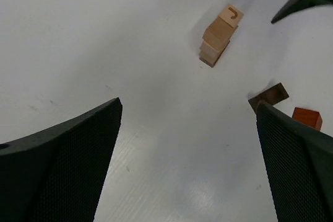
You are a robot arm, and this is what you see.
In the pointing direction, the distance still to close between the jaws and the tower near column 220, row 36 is 18.4 cm.
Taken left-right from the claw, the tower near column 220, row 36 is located 3.6 cm right.
